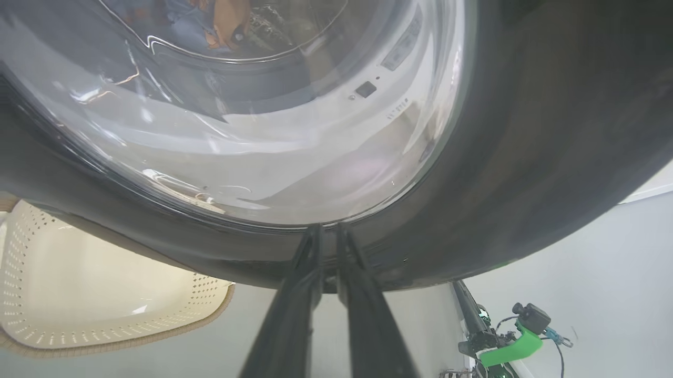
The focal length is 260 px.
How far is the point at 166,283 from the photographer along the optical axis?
488mm

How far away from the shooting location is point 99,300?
409 millimetres

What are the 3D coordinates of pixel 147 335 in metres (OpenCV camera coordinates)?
(-0.322, 0.259, 0.418)

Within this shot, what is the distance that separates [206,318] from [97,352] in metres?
0.159

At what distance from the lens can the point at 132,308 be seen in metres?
0.435

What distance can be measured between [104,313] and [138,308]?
0.048 meters

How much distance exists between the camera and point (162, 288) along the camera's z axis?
479 millimetres

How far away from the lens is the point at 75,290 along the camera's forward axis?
39.2 cm

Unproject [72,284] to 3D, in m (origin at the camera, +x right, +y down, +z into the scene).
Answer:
(-0.431, 0.164, 0.392)

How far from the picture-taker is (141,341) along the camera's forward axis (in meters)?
0.405

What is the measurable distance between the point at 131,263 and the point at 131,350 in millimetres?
146

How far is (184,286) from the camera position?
50.6 cm

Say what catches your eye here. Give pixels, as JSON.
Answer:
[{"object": "door", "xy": [526, 158]}, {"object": "clothes", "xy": [210, 20]}]

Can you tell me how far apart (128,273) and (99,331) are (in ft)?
0.316

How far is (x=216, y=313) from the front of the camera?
455 mm
